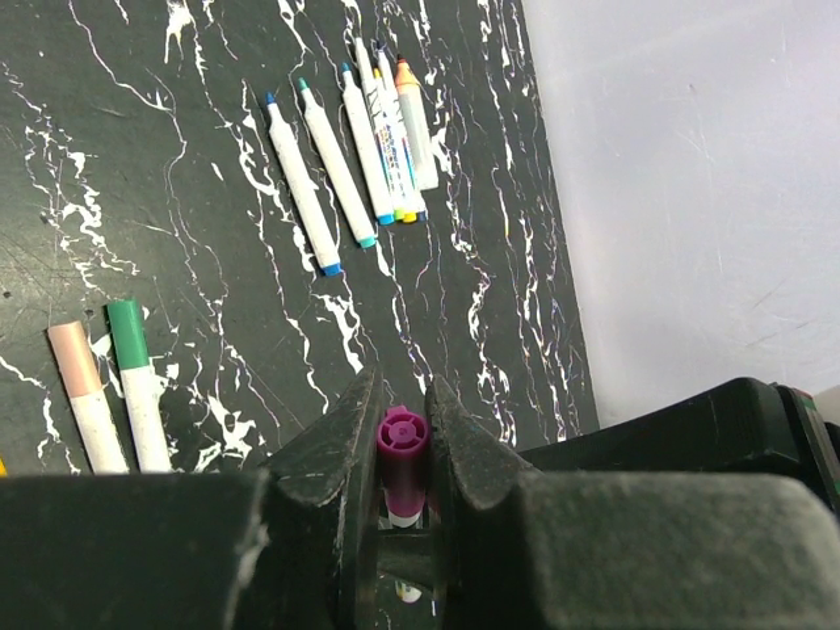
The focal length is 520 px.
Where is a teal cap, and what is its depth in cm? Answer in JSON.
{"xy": [124, 314], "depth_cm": 22.3}
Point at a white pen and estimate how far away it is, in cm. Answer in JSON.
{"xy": [281, 134], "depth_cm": 29.8}
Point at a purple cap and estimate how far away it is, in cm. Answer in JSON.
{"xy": [403, 432], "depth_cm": 11.6}
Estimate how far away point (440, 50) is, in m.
0.45
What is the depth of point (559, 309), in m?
0.61
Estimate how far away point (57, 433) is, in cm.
20.8
